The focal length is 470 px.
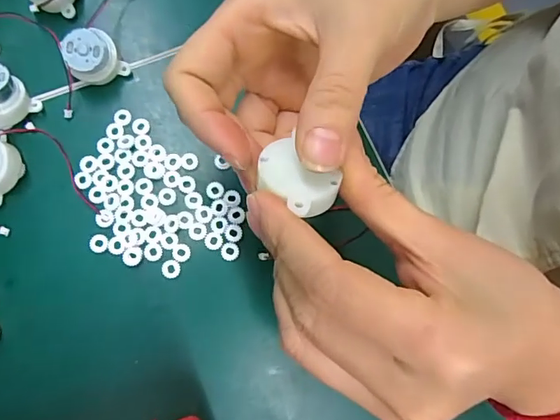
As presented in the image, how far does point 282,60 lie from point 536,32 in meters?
0.256

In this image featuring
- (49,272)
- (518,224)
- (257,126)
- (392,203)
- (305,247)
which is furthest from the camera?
(518,224)

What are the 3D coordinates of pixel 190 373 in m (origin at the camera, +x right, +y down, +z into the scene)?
(-0.051, 0.093, 0.264)

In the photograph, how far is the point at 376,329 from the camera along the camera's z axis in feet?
0.490

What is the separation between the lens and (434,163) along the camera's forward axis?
0.364m

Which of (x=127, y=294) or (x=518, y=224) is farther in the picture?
(x=518, y=224)

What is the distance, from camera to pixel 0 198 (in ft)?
0.854

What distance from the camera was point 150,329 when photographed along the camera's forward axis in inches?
10.42

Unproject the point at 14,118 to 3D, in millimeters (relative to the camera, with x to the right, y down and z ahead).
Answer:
(-157, -54, 265)

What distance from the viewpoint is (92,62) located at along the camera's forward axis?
26.3 cm

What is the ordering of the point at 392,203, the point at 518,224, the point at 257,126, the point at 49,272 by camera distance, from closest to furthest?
the point at 392,203 < the point at 257,126 < the point at 49,272 < the point at 518,224

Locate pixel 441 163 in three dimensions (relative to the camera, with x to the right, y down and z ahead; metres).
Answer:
(0.118, -0.034, 0.355)

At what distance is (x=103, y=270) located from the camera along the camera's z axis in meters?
0.263

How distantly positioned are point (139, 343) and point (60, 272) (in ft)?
0.199

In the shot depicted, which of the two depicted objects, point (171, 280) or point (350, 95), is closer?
point (350, 95)

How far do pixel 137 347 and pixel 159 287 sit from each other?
0.115ft

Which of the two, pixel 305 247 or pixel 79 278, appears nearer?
pixel 305 247

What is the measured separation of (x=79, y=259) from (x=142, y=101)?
105 mm

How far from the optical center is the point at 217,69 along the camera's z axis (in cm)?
18.4

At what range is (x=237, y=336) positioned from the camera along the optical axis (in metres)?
0.270

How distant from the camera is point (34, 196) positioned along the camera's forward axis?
26.8 cm

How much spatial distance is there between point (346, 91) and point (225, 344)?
6.59 inches

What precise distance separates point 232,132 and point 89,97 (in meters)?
0.155
